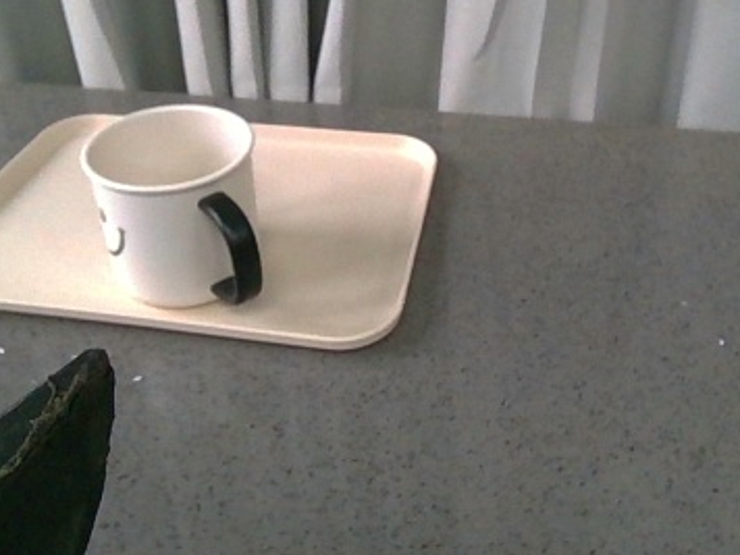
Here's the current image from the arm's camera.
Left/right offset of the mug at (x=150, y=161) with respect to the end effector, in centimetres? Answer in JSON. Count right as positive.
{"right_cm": -15.5}
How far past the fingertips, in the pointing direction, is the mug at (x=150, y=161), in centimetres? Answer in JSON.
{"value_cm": 37.1}
